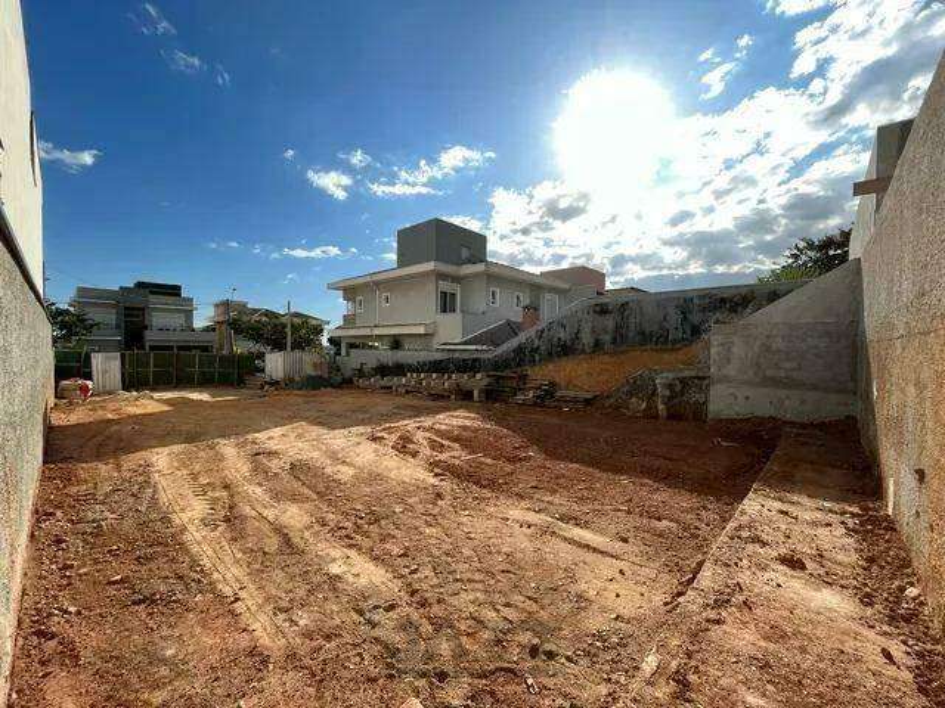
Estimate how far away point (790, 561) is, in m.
2.863
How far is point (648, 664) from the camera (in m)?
1.947
